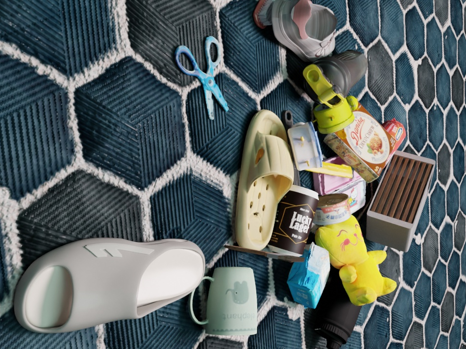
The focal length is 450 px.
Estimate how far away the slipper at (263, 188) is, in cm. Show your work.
Edges: (274, 113), (253, 249)
Actual span across the view: about 24.9 cm
Apparent span = sqrt((274 - 253)^2 + (249 - 113)^2) = 138 px
Depth = focal length * actual span / apparent span = 450 * 24.9 / 138 = 81.2 cm
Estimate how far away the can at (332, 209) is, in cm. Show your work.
Edges: (315, 213), (351, 213)
Actual span across the view: about 7.5 cm
Apparent span = 351 - 315 = 36 px
Depth = focal length * actual span / apparent span = 450 * 7.5 / 36 = 93.8 cm
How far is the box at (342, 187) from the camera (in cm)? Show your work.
Edges: (313, 173), (355, 212)
Actual span across the view: about 13.5 cm
Apparent span = sqrt((355 - 313)^2 + (212 - 173)^2) = 57 px
Depth = focal length * actual span / apparent span = 450 * 13.5 / 57 = 106.6 cm
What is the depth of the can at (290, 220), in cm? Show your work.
Edges: (302, 186), (284, 254)
Actual span across the view: about 13.3 cm
Apparent span = sqrt((302 - 284)^2 + (254 - 186)^2) = 70 px
Depth = focal length * actual span / apparent span = 450 * 13.3 / 70 = 85.5 cm
